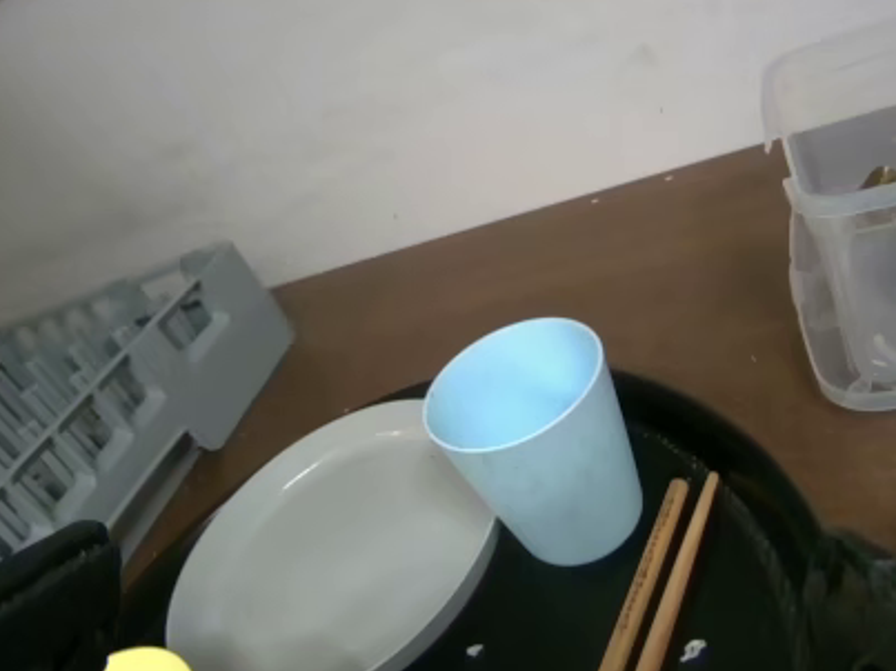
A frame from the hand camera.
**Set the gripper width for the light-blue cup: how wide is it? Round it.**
Approximately 7 centimeters.

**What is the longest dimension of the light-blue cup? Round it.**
Somewhere around 10 centimeters.

